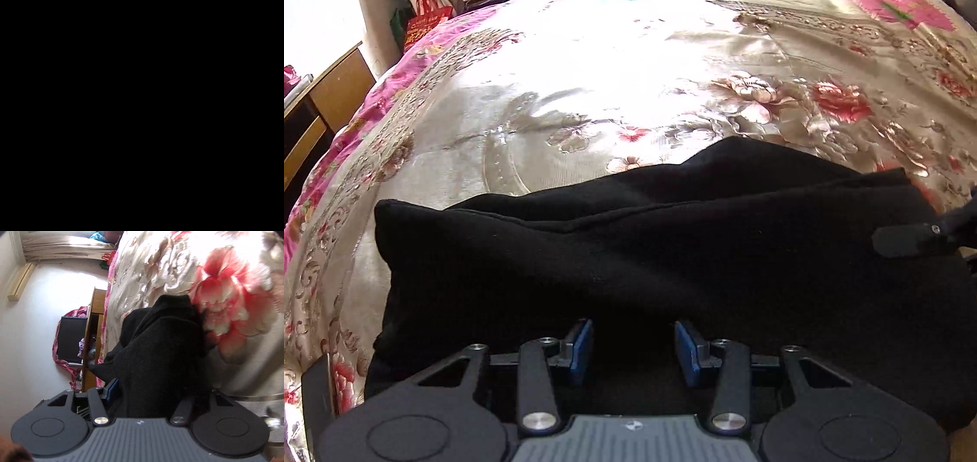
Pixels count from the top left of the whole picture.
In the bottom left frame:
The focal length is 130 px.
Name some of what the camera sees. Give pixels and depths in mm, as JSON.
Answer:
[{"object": "black pants", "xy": [159, 346], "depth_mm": 92}, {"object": "dark screen", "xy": [72, 337], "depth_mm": 1586}, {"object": "cabinet", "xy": [95, 337], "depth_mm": 1470}]

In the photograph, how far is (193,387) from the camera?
0.092 meters

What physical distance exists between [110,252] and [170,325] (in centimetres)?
229.6

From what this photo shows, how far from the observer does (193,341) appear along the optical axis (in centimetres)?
9.2

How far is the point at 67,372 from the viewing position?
158.5 centimetres

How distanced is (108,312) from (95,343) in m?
0.922

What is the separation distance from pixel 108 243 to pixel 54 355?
188.9 centimetres

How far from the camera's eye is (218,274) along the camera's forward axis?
0.089 metres

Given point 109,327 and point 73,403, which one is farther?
point 109,327

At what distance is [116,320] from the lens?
0.425 m

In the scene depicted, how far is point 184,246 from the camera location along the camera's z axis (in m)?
0.132

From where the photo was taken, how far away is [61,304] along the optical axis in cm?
170.8

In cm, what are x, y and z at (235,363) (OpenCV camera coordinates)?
(6.8, 0.9, 7.6)

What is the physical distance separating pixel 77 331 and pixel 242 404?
1823 mm

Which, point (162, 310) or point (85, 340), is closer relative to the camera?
point (162, 310)

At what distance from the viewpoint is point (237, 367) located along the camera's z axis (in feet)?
0.245

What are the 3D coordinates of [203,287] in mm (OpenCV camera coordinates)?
(61, -60, 106)

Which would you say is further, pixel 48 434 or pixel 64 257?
pixel 64 257
